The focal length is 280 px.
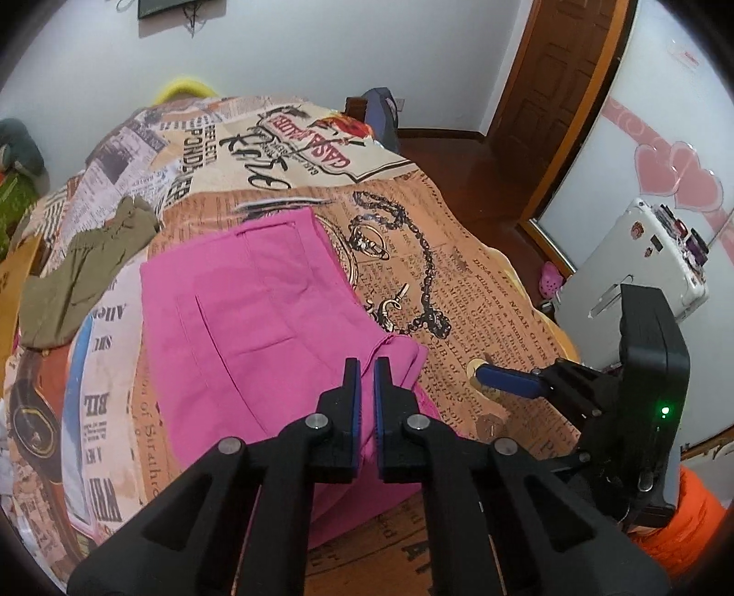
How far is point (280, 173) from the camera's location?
37.6cm

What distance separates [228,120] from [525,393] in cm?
70.1

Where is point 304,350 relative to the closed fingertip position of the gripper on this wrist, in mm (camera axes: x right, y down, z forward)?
(-38, -2, 35)

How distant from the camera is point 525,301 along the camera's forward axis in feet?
1.040

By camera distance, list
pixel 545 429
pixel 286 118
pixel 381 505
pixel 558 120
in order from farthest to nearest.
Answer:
pixel 558 120 > pixel 286 118 > pixel 545 429 > pixel 381 505

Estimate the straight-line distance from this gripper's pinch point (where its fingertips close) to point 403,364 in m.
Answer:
0.030

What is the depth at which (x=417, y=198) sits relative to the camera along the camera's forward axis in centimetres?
38.2

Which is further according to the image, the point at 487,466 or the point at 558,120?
the point at 558,120

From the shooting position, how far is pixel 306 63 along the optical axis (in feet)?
3.432

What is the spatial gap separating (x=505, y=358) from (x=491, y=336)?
0.088ft

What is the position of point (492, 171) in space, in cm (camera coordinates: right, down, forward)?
(85.5, -85.7, 167.4)

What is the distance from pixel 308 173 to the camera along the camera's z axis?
1.283 ft

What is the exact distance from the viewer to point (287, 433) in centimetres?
7.5

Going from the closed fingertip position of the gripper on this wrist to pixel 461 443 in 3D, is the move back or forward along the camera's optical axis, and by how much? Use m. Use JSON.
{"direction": "back", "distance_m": 0.057}

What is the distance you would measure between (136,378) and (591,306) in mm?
1098

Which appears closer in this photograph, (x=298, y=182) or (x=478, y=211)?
(x=298, y=182)

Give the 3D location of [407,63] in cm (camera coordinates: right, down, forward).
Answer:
(22.8, -138.2, 124.8)

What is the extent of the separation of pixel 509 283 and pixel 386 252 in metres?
0.163

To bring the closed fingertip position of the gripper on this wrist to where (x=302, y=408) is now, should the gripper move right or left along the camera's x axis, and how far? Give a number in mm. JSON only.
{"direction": "left", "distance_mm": 35}

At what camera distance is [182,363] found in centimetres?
13.6

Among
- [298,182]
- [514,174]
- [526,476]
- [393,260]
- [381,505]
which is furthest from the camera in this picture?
[514,174]

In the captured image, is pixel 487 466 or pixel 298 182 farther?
pixel 298 182

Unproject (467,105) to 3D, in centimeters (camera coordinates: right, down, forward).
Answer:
(74.5, -143.5, 167.5)

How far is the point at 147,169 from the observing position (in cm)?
38.4

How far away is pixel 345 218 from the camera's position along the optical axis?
333 mm

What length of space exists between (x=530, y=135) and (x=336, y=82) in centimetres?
134.6

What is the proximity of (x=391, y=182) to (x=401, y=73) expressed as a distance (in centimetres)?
147.1
